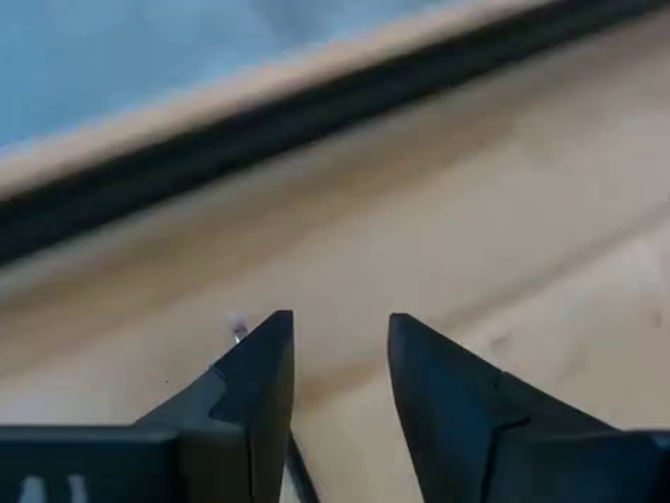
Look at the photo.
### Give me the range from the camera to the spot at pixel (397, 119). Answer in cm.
20.8 centimetres

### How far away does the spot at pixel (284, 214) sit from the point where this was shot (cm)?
18.6 centimetres

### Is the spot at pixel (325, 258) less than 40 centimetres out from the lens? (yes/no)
yes

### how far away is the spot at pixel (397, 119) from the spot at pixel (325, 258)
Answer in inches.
2.9 inches

